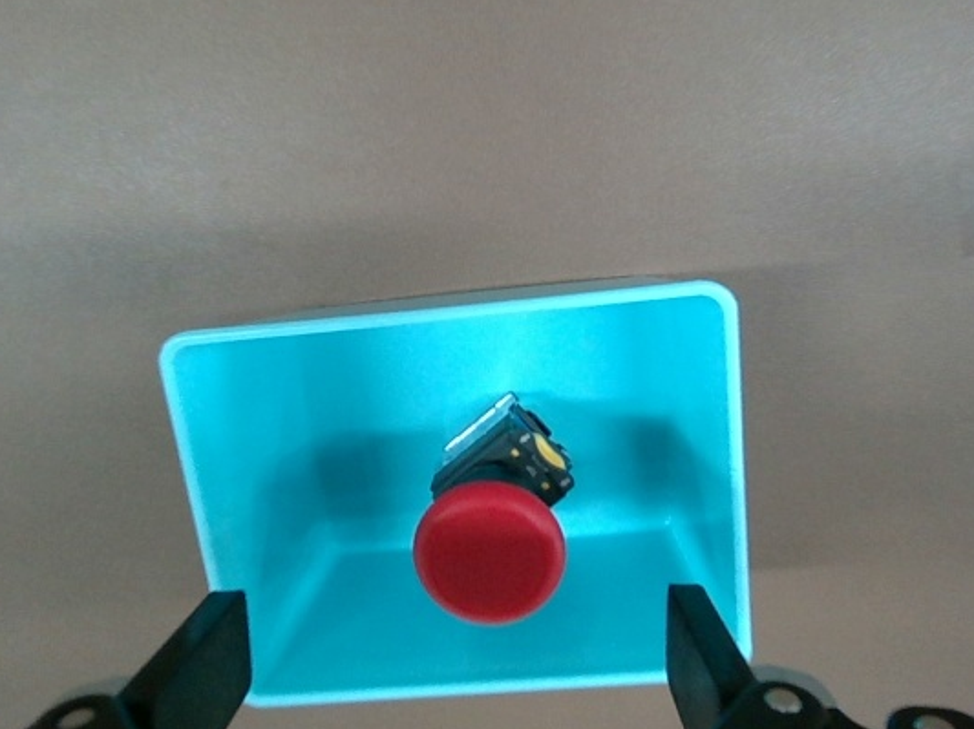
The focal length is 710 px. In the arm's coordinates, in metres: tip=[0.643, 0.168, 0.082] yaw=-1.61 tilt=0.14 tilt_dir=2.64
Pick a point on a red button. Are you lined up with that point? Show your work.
Red button: at (490, 543)
Going straight down, the gripper lands at: (467, 578)
Error right in the picture ≈ 0.007 m
Error up in the picture ≈ 0.009 m
Picture right, in the arm's axes = (cos(yaw), sin(yaw)) = (cos(-1.61), sin(-1.61)) = (-0.039, -0.999)
Picture up, in the arm's axes = (-sin(yaw), cos(yaw)) = (0.999, -0.039)
Move = error right × picture right + error up × picture up = 0.007 × (-0.039, -0.999) + 0.009 × (0.999, -0.039) = (0.009, -0.007) m
Goal = tip + move = (0.643, 0.168) + (0.009, -0.007) = (0.652, 0.161) m
Distance to move = √(0.009² + (-0.007)²) = 0.011 m
Lined up (within 0.02 m)? 0.011 < 0.02, so yes
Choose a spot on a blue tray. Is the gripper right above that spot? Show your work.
Blue tray: at (315, 421)
Going straight down, the gripper lands at: (467, 578)
Error right in the picture ≈ -0.063 m
Error up in the picture ≈ 0.015 m
Picture right, in the arm's axes = (cos(yaw), sin(yaw)) = (cos(-1.61), sin(-1.61)) = (-0.039, -0.999)
Picture up, in the arm's axes = (-sin(yaw), cos(yaw)) = (0.999, -0.039)
Move = error right × picture right + error up × picture up = -0.063 × (-0.039, -0.999) + 0.015 × (0.999, -0.039) = (0.017, 0.062) m
Goal = tip + move = (0.643, 0.168) + (0.017, 0.062) = (0.660, 0.230) m
Distance to move = √(0.017² + 0.062²) = 0.064 m
Lined up (within 0.02 m)? 0.064 ≥ 0.02, so no
